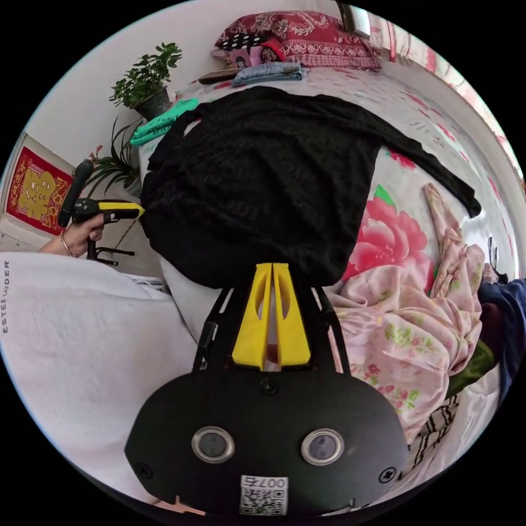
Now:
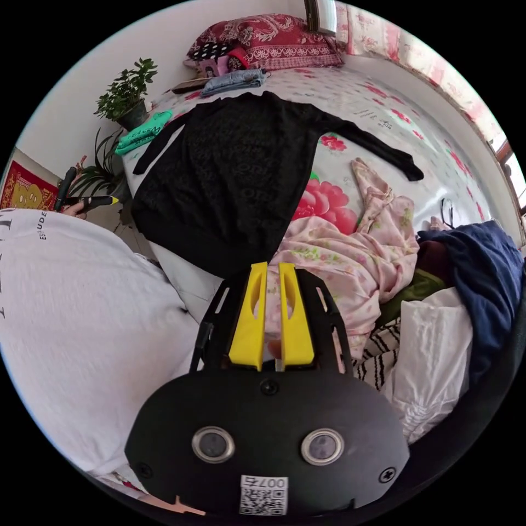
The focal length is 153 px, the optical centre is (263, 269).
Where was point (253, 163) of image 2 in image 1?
[312, 169]
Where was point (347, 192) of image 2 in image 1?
[424, 228]
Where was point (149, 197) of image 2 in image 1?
[163, 202]
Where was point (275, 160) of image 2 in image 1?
[342, 171]
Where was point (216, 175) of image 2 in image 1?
[258, 180]
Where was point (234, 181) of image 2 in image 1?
[287, 194]
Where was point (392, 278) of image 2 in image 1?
[462, 359]
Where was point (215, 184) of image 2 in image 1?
[257, 195]
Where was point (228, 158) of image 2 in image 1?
[275, 158]
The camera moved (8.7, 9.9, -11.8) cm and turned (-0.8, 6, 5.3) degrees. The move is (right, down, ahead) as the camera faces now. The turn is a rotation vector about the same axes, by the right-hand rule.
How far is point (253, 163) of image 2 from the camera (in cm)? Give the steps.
Match in image 1: (312, 169)
Lens distortion: too large to triangulate
Estimated depth ≈ 41.0 cm
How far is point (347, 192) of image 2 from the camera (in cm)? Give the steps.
Match in image 1: (424, 228)
Lens distortion: too large to triangulate
Estimated depth ≈ 37.9 cm
